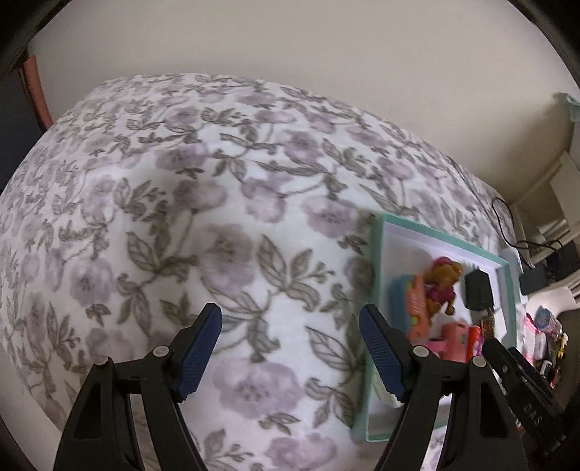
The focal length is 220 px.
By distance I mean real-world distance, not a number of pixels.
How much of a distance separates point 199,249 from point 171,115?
0.874ft

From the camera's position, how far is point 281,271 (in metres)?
0.210

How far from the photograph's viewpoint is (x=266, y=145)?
27.5 centimetres

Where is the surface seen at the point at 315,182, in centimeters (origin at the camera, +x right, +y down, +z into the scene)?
(3.2, -8.0, 25.6)

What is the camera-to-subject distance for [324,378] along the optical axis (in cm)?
17.4

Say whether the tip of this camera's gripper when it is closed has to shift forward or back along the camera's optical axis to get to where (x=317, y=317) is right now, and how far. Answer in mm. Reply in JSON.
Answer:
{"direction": "forward", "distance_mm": 66}

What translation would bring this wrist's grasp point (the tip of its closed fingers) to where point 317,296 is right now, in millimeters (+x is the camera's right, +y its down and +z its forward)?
(27, 9, 75)

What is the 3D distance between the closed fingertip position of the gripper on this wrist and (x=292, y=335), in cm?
7.0

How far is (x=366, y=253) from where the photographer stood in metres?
0.233

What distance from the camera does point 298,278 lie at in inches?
8.25

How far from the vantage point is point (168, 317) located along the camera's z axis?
17.3 centimetres

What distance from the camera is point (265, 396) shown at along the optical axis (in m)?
0.160

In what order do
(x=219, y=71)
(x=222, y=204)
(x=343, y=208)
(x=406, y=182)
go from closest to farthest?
(x=222, y=204) → (x=343, y=208) → (x=406, y=182) → (x=219, y=71)

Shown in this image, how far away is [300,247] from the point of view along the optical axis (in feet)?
0.733

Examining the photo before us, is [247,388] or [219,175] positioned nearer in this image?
[247,388]

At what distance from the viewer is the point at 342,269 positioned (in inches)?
8.71

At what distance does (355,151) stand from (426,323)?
25.5 cm

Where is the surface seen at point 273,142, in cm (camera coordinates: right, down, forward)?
(-2.1, -14.7, 28.2)

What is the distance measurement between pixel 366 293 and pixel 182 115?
37.7 cm

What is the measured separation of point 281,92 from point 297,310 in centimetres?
39.0

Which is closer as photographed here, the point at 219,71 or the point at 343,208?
the point at 343,208

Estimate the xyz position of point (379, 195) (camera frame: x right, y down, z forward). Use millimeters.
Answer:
(119, -72, 271)

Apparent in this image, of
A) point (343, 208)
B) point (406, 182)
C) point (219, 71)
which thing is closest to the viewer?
point (343, 208)

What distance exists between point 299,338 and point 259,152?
22.5 centimetres

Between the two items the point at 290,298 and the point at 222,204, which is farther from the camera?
the point at 222,204

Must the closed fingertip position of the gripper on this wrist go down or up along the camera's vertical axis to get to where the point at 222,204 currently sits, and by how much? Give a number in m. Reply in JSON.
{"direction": "up", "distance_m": 0.083}
